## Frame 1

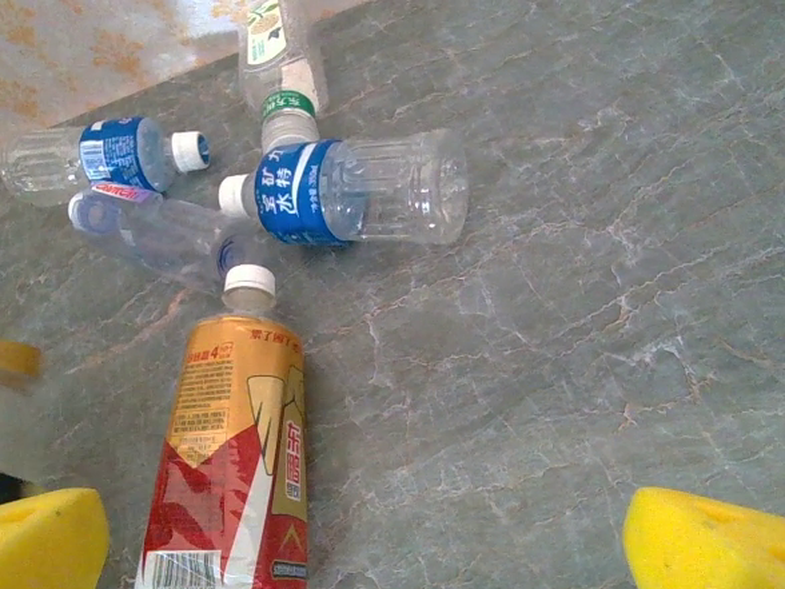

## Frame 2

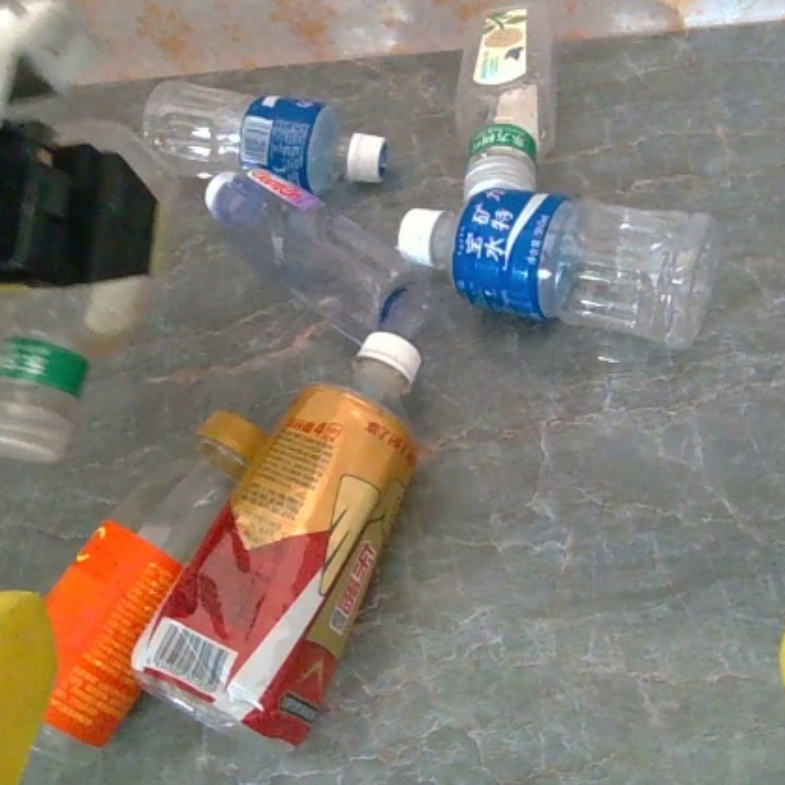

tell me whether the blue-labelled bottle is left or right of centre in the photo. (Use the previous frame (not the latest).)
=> Left.
